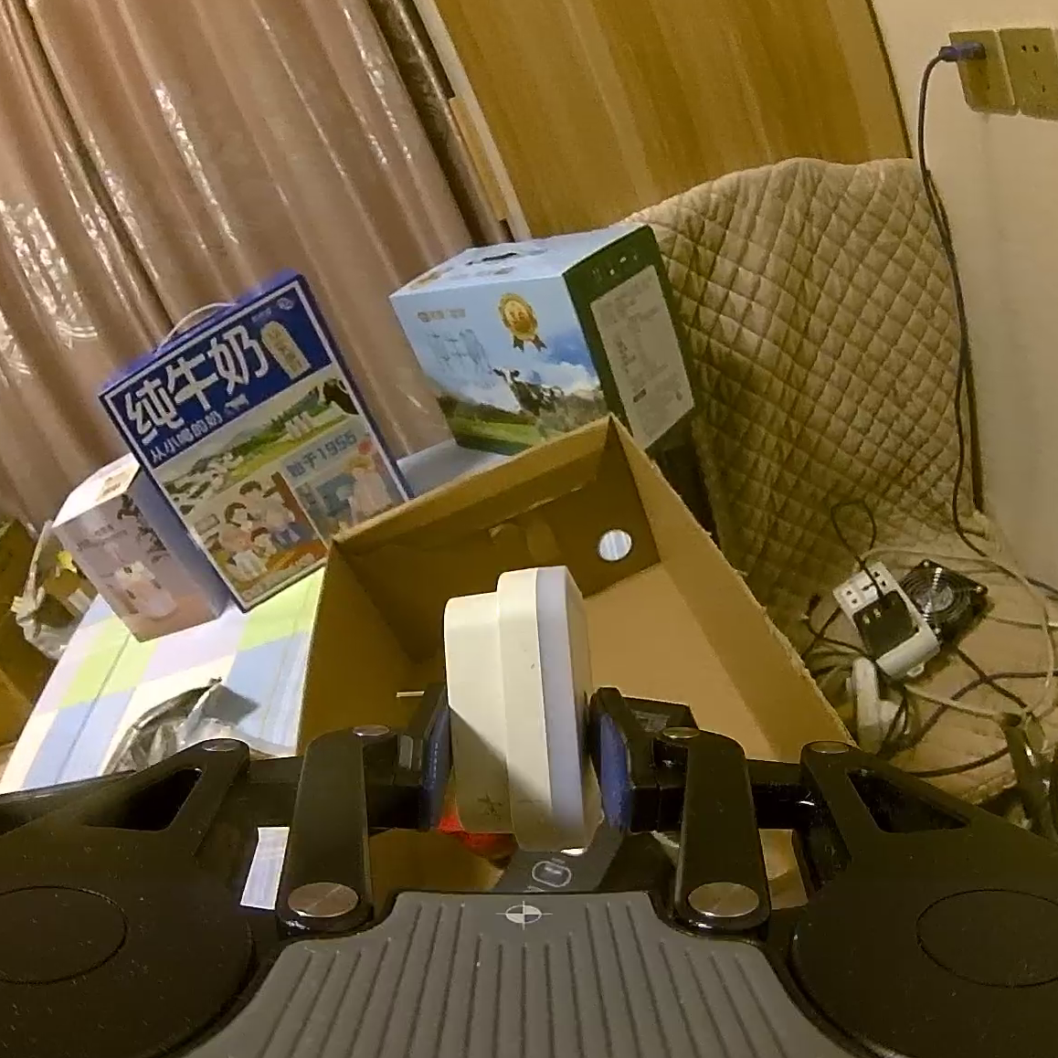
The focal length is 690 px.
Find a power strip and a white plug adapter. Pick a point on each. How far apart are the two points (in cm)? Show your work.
Power strip: pixel (890, 620), depth ≈ 69.6 cm
White plug adapter: pixel (524, 703), depth ≈ 12.6 cm
Offset in the image plane ≈ 42.1 cm
Depth offset = 69.6 - 12.6 = 57.0 cm
Distance = √(offset in the image plane² + depth offset²) = √(42.1² + 57.0²) = 70.9 cm
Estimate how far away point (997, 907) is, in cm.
4.7
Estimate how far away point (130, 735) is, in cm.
49.4
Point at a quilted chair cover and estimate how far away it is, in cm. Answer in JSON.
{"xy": [798, 346], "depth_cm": 73.3}
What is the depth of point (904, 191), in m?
0.649
